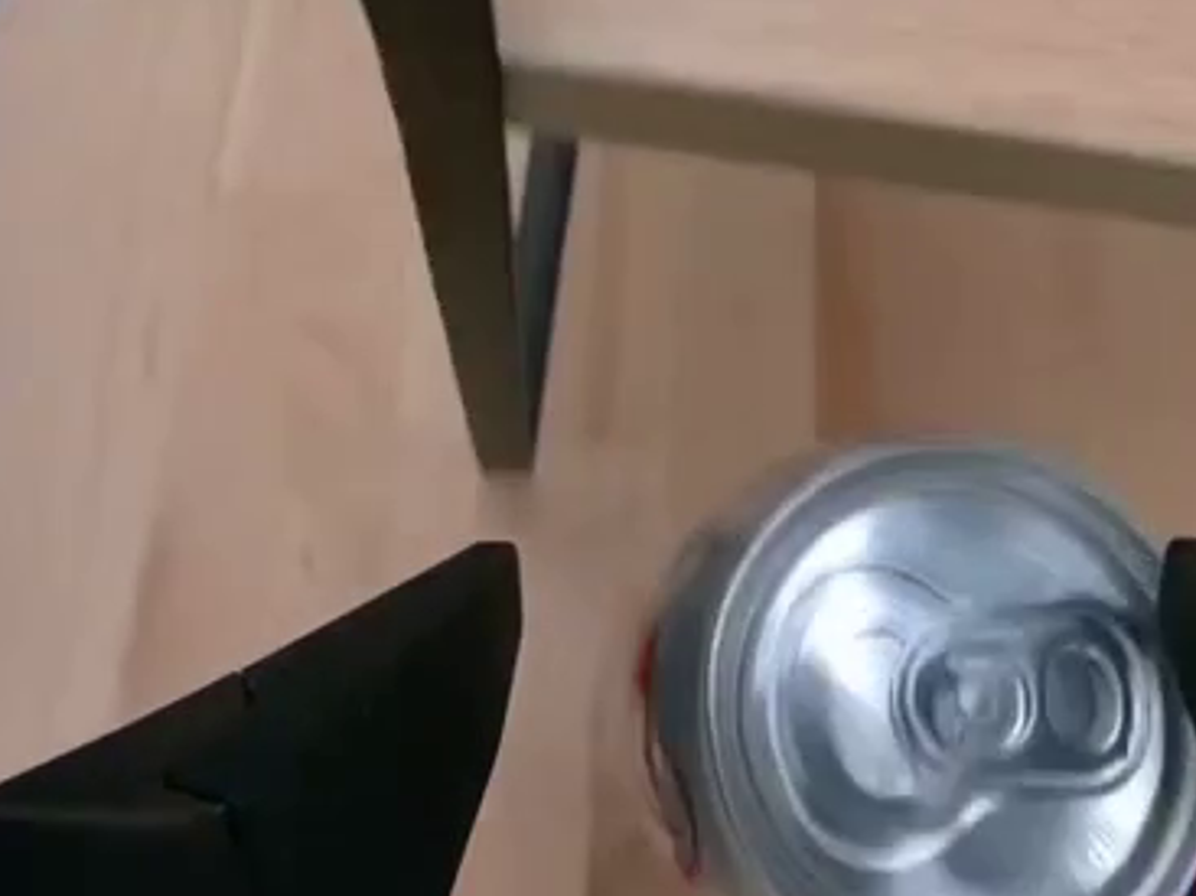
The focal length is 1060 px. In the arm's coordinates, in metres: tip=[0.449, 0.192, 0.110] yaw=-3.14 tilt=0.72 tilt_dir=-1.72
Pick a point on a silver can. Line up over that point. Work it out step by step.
Silver can: at (940, 793)
Where the gripper would land: (840, 583)
Error right in the image ≈ 0.010 m
Error up in the image ≈ -0.022 m
Image right, in the arm's axes = (cos(yaw), sin(yaw)) = (cos(-3.14), sin(-3.14)) = (-1.000, -0.002)
Image up, in the arm's axes = (-sin(yaw), cos(yaw)) = (0.002, -1.000)
Move = error right × image right + error up × image up = 0.010 × (-1.000, -0.002) + (-0.022) × (0.002, -1.000) = (-0.010, 0.022) m
Goal = tip + move = (0.449, 0.192) + (-0.010, 0.022) = (0.439, 0.214) m
Distance to move = √((-0.010)² + 0.022²) = 0.024 m
Lined up already (within 0.02 m)? 0.024 ≥ 0.02, so no
